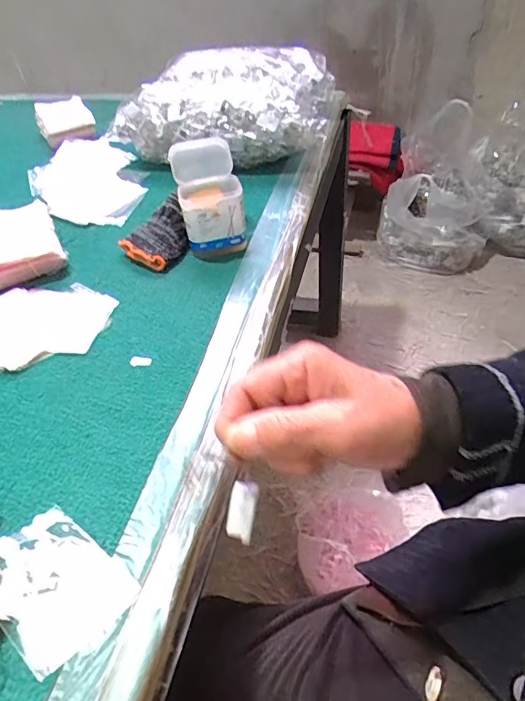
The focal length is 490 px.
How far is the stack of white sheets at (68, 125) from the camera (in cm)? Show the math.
Edge pixels: (39, 129), (91, 112)
Actual size ≈ 8.9 cm
Size in the image = sqrt((91 - 39)^2 + (129 - 112)^2) = 55 px
Depth = focal length * actual size / size in the image = 490 * 8.9 / 55 = 79.3 cm
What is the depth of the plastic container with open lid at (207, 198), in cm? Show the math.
Edge pixels: (196, 139), (226, 257)
Actual size ≈ 13.1 cm
Size in the image = sqrt((226 - 196)^2 + (257 - 139)^2) = 122 px
Depth = focal length * actual size / size in the image = 490 * 13.1 / 122 = 52.6 cm
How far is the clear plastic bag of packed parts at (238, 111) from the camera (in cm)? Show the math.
Edge pixels: (117, 111), (329, 111)
Actual size ≈ 31.3 cm
Size in the image = 329 - 117 = 212 px
Depth = focal length * actual size / size in the image = 490 * 31.3 / 212 = 72.3 cm
